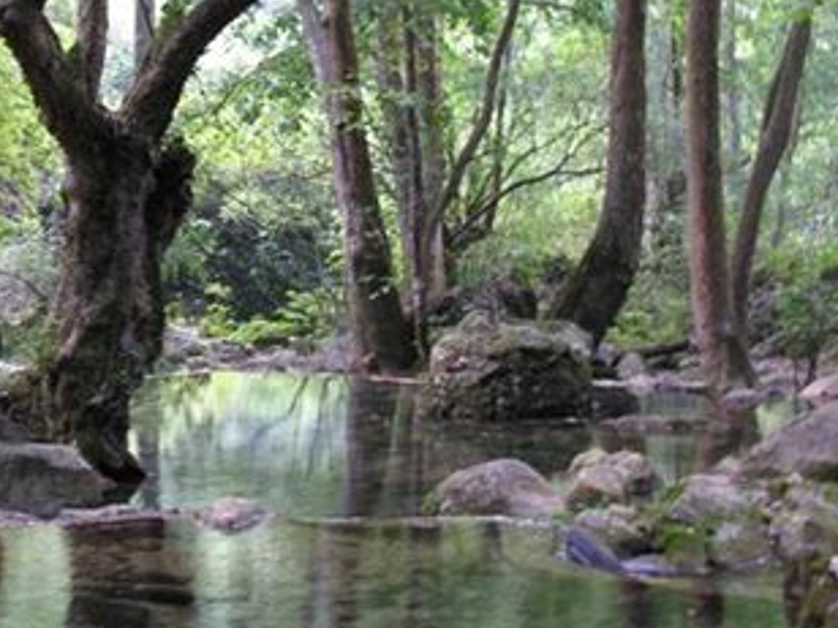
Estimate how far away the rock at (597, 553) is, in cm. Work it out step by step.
Edges: (561, 538), (626, 570)
Physical size ≈ 34.8 cm
Apparent size = √((626 - 561)² + (570 - 538)²) = 72 px
Focal length ≈ 1460 px
Depth = focal length × physical size / apparent size = 1460 × 34.8 / 72 = 705.7 cm
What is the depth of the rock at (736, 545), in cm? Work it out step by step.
Edges: (707, 545), (771, 545)
Physical size ≈ 30.6 cm
Apparent size = 771 - 707 = 64 px
Depth = focal length × physical size / apparent size = 1460 × 30.6 / 64 = 698.1 cm
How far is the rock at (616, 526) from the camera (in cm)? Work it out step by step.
Edges: (587, 508), (647, 549)
Physical size ≈ 36.7 cm
Apparent size = √((647 - 587)² + (549 - 508)²) = 73 px
Depth = focal length × physical size / apparent size = 1460 × 36.7 / 73 = 734.0 cm
